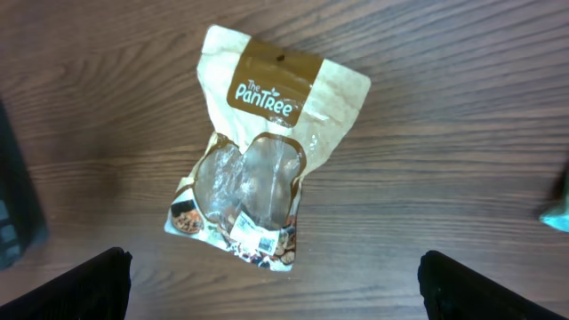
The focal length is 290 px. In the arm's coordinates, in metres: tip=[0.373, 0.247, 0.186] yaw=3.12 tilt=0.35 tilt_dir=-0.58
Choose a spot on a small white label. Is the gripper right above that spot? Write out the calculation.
Small white label: pixel (253, 235)
Spot straight below the gripper: (342, 148)
Offset right in the image: about -0.079 m
Offset up in the image: about -0.087 m
Image right, in the arm's axes = (cos(yaw), sin(yaw)) = (cos(3.12), sin(3.12)) = (-1.000, 0.022)
Image up, in the arm's axes = (-sin(yaw), cos(yaw)) = (-0.022, -1.000)
Move = offset right * image right + offset up * image up = -0.079 * (-1.000, 0.022) + (-0.087) * (-0.022, -1.000) = (0.081, 0.085) m
New position = tip + move = (0.373, 0.247) + (0.081, 0.085) = (0.454, 0.332) m
Length of the move = sqrt(0.081^2 + 0.085^2) = 0.117 m
Lined up (within 0.02 m)? 0.117 >= 0.02, so no
